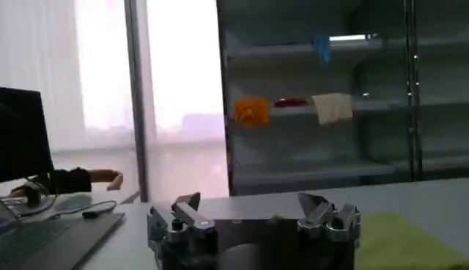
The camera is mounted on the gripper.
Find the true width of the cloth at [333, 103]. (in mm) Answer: about 198 mm
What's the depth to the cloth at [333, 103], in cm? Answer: about 131 cm
